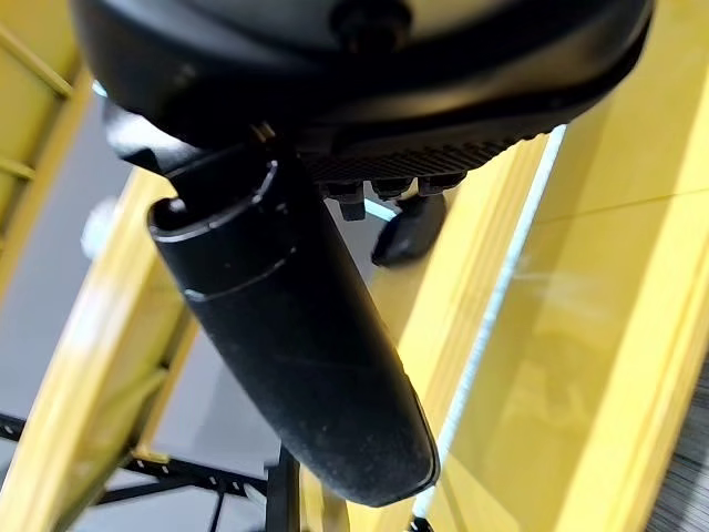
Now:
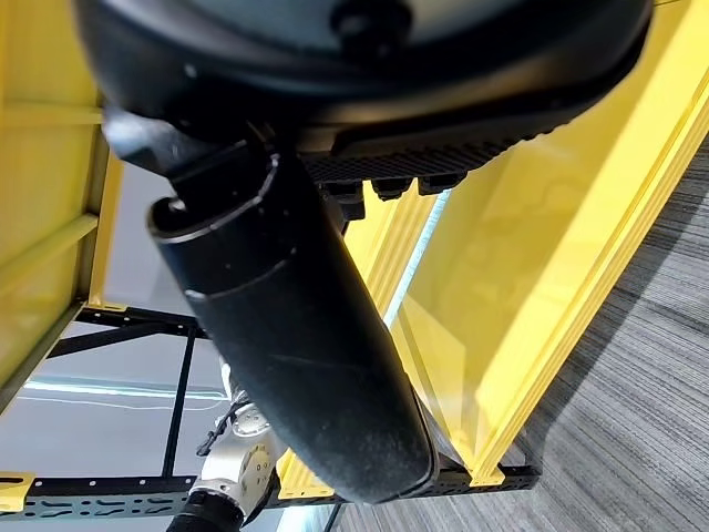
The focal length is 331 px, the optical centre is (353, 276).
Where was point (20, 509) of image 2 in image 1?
out of view
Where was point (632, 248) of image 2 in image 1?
[673, 411]
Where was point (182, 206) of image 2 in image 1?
on the gripper
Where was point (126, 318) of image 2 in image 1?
[166, 470]
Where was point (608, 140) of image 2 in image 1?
[621, 306]
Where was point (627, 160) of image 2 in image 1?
[643, 324]
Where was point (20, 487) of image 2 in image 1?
out of view
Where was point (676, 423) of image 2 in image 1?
out of view
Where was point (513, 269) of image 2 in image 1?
[557, 430]
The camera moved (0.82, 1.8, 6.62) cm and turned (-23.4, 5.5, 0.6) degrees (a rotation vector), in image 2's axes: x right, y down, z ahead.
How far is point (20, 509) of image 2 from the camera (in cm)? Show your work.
Same point in image 1: out of view, so can't triangulate
Estimated depth: about 37.6 cm
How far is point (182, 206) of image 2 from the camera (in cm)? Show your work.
Same point in image 1: it moves with the camera, so can't triangulate
Estimated depth: about 5.9 cm
